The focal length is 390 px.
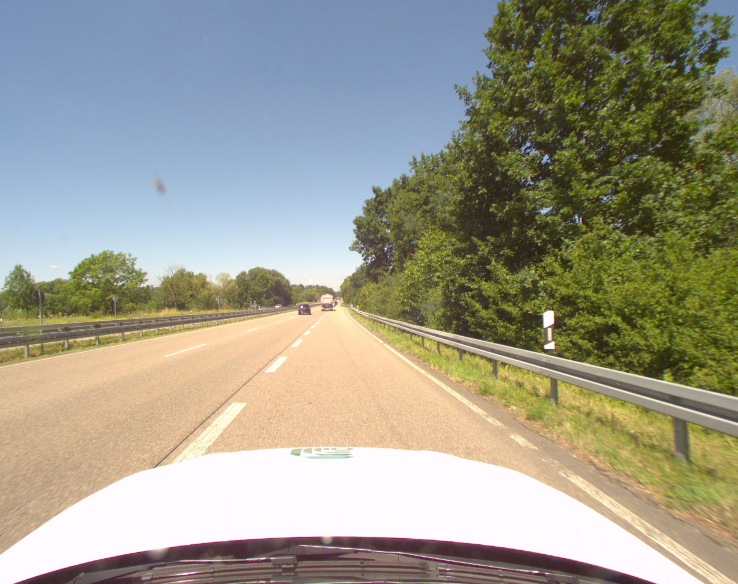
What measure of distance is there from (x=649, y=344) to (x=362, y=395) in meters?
4.85

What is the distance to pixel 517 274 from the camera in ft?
31.9

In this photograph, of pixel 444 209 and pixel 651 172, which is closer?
pixel 651 172

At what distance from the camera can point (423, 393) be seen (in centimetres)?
684

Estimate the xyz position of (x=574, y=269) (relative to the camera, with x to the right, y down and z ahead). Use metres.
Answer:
(4.03, -0.44, 8.48)

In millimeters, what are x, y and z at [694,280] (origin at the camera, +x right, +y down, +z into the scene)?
(4924, -170, 6748)

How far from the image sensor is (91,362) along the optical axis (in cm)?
1040

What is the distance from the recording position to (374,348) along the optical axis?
1364 centimetres

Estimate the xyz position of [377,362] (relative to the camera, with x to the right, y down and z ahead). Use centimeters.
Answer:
(15, 187, 1058)

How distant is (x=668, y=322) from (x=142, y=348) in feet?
50.6

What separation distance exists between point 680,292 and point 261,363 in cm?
871

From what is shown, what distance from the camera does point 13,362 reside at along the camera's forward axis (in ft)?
34.0

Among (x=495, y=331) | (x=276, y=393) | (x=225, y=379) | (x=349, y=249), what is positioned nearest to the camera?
(x=276, y=393)

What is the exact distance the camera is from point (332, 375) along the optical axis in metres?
8.49

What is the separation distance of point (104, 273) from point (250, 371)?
54906 millimetres

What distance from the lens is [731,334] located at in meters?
6.42

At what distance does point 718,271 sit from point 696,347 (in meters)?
1.27

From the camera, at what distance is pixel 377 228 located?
125ft

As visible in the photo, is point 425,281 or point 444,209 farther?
point 425,281

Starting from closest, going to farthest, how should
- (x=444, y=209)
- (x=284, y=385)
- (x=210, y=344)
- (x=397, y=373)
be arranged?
(x=284, y=385) → (x=397, y=373) → (x=444, y=209) → (x=210, y=344)

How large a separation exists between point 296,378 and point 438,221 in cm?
1784

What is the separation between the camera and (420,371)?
9.08m

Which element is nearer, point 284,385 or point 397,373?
point 284,385
